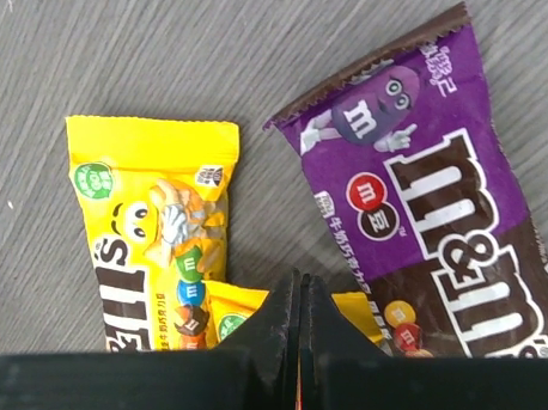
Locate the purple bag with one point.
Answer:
(454,231)

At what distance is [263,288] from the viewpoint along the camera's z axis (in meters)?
0.176

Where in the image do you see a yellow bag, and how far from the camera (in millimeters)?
[235, 312], 164 millimeters

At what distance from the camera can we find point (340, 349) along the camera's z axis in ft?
0.271

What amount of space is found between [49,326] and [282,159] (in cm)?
15.5

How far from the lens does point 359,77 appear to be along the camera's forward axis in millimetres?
128

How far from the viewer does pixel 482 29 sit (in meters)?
0.126

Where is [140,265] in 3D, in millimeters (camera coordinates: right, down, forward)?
(-46, 21, 166)

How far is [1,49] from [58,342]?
0.445 feet

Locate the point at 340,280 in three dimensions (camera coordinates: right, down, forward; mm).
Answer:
(23, 26, 162)

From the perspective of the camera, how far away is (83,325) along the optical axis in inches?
8.85

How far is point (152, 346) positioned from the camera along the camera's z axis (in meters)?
0.173

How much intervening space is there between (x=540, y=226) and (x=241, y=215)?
0.325 ft

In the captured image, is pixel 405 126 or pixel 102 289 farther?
pixel 102 289

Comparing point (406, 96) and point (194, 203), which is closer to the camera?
point (406, 96)

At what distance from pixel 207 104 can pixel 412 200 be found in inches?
3.18

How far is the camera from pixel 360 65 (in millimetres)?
124

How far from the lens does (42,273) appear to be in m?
0.227

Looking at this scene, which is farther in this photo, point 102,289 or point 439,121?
point 102,289
